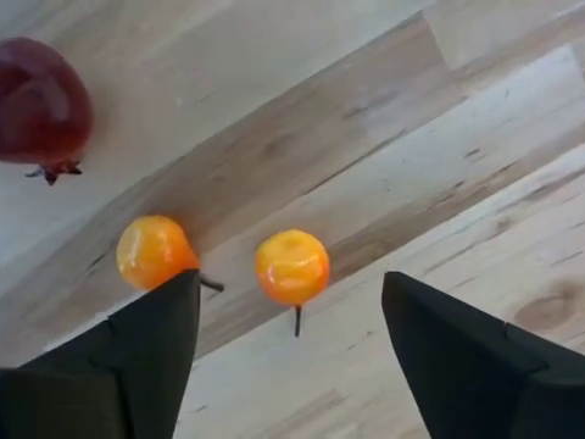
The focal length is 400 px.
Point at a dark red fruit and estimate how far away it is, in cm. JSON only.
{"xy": [22, 116], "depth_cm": 14.1}
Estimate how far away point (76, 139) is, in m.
0.156
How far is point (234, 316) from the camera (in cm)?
19.1
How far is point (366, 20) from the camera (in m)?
0.169
